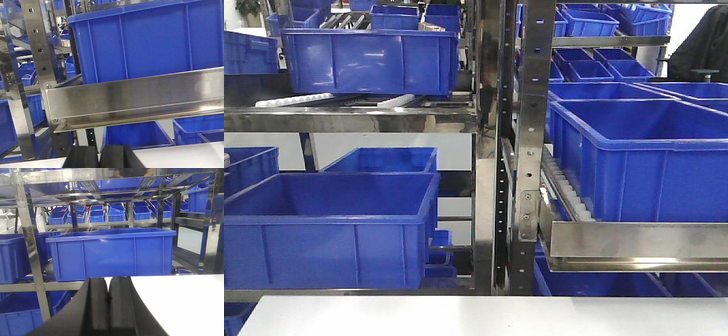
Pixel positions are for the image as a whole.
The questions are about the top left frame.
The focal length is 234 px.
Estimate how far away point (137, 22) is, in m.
0.494
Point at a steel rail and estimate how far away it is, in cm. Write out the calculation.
Pixel: (147, 95)
Endpoints: (146, 77), (151, 120)
Size in the image = √((151 − 146)² + (120 − 77)²) = 43 px
Physical size ≈ 10.2 cm
Depth = focal length × physical size ÷ size in the image = 234 × 10.2 ÷ 43 = 55.5 cm
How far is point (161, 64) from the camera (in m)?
0.509
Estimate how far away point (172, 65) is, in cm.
50.8
